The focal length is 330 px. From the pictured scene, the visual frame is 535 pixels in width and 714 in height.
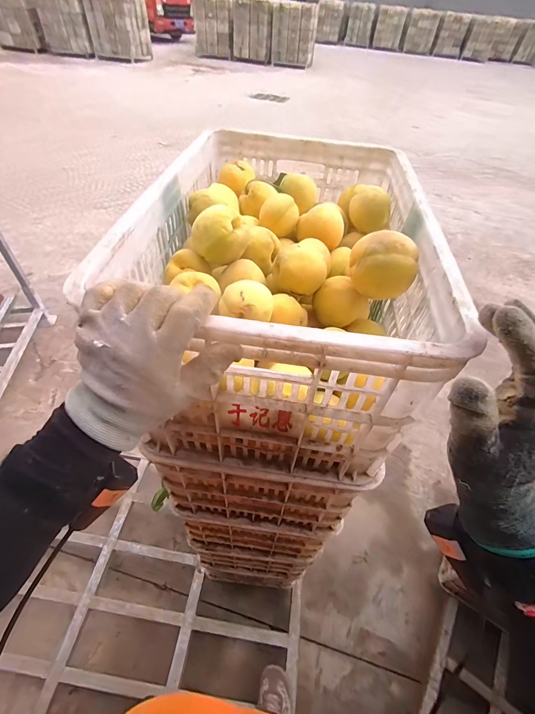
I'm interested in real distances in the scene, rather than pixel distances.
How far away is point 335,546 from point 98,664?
0.976 metres

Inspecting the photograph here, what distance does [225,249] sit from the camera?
16.80 inches

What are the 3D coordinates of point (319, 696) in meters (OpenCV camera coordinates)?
(0.181, 1.195, 1.160)

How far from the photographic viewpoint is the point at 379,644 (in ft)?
4.247

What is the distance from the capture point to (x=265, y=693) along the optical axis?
1045mm

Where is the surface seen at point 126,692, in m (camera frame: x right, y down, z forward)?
(-0.450, 1.070, 1.052)

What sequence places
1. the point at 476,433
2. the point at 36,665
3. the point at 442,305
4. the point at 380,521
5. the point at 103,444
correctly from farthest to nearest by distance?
1. the point at 380,521
2. the point at 36,665
3. the point at 442,305
4. the point at 103,444
5. the point at 476,433

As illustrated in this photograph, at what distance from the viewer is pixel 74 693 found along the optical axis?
40.70 inches

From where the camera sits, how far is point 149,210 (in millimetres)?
400

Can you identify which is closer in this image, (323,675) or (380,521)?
(323,675)

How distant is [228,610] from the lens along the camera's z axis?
4.249 ft

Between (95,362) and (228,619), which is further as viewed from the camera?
(228,619)

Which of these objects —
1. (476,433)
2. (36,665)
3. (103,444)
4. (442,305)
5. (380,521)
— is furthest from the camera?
(380,521)

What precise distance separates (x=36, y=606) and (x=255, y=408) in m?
1.423

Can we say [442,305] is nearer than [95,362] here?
No

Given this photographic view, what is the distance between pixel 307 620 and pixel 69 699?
2.703 feet

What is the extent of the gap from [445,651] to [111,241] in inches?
65.72

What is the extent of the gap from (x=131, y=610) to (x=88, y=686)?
212 millimetres

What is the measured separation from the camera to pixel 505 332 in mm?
222

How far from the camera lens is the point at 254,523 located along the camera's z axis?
65.5 centimetres

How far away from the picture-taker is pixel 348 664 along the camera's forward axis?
4.048ft

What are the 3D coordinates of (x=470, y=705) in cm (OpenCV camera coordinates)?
(68.5, 117.4, 111.2)

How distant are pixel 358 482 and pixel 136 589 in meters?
1.269
